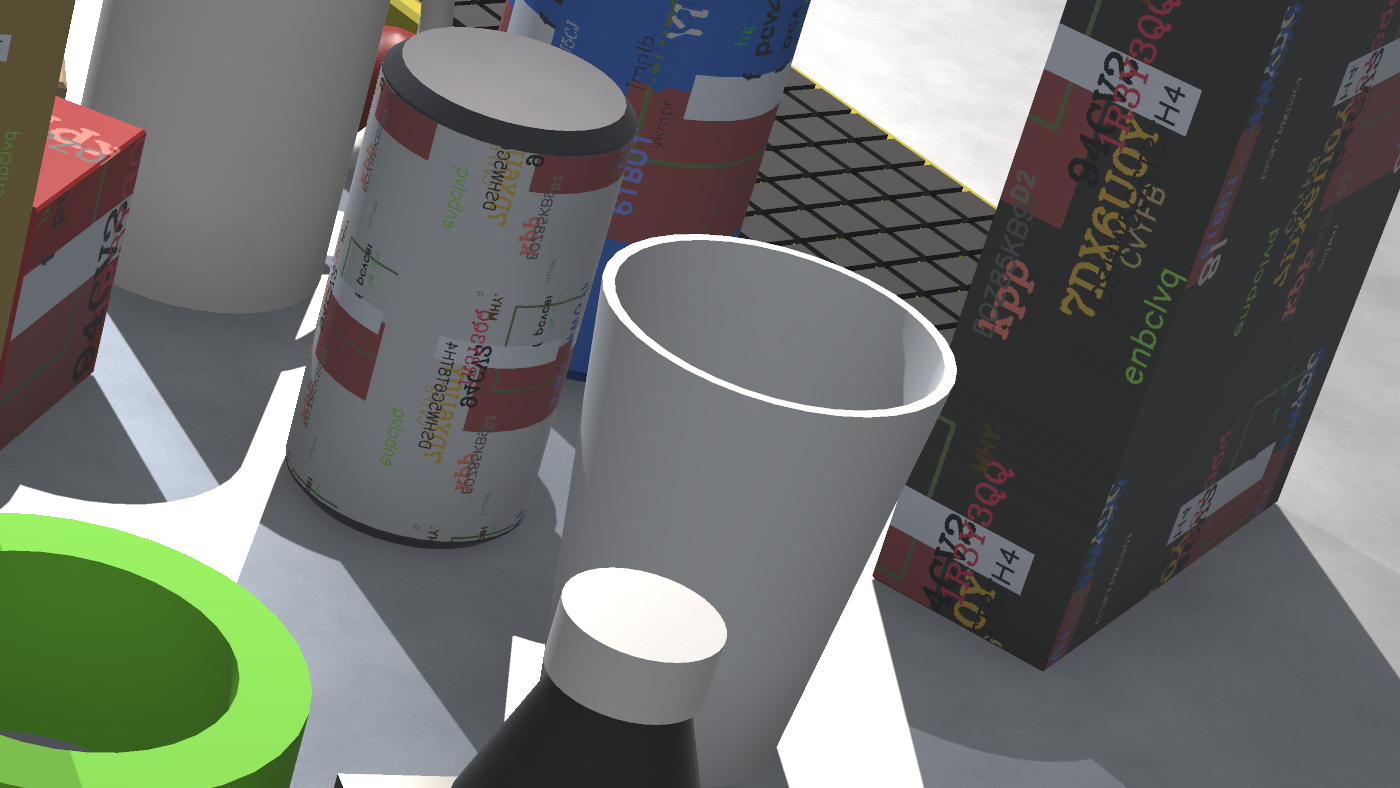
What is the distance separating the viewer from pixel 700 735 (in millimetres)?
882

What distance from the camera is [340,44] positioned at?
1016mm

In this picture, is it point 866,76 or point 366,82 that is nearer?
point 366,82

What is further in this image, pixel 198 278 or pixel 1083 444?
pixel 198 278

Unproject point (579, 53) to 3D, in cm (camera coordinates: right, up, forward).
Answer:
(-3.3, 9.4, 101.8)

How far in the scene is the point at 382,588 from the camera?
0.935 m

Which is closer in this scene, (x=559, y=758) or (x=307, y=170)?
(x=559, y=758)

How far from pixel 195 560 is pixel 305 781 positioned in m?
0.060

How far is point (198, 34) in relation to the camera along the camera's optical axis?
100.3 centimetres

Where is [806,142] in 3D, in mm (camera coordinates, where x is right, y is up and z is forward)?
(35, 83, 1225)

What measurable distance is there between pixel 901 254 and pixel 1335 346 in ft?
0.482

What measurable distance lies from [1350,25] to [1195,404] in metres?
0.111

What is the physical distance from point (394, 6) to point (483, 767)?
0.623 m

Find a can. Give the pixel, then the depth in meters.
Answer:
[458, 286], 0.918 meters

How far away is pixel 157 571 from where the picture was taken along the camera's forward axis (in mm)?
820

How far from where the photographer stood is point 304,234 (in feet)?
3.433

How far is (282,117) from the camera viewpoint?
3.339 feet

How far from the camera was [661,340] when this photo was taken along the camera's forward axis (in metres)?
0.903
